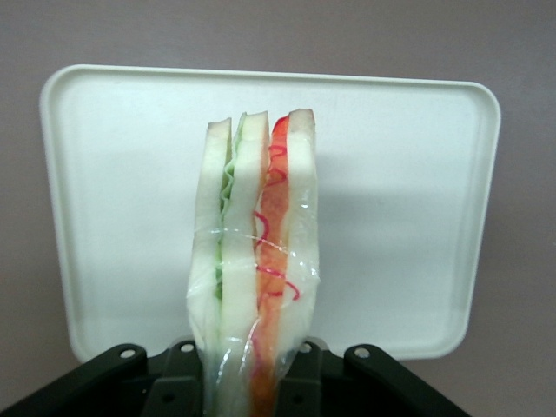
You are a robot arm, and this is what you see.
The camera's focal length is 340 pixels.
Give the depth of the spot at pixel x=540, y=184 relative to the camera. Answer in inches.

roughly 12.6 inches

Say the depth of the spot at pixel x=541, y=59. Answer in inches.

roughly 11.6 inches

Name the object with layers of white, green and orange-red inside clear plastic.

a wrapped sandwich

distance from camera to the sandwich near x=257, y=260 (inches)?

roughly 4.8 inches

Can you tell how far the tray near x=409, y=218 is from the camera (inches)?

roughly 12.4 inches

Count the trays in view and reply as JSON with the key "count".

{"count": 1}

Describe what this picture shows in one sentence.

A black gripper holds a sandwich in clear plastic wrap above a white rectangular tray on a plain grey-brown surface.

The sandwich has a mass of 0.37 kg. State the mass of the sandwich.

The sandwich has a mass of 0.37 kg.

